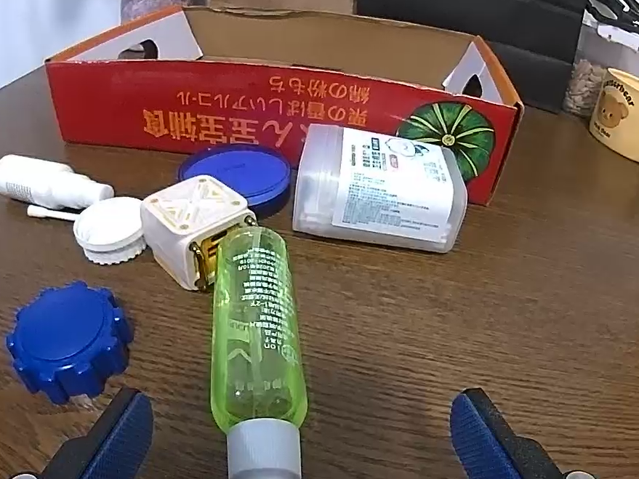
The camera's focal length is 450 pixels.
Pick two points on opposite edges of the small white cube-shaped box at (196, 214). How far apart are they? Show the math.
Real size ≈ 4.8 cm
Edges: (161, 265), (219, 182)
Apparent size = sqrt((219 - 161)^2 + (265 - 182)^2) = 101 px
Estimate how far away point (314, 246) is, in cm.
22.8
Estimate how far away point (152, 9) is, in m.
0.482
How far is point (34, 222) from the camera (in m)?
0.235
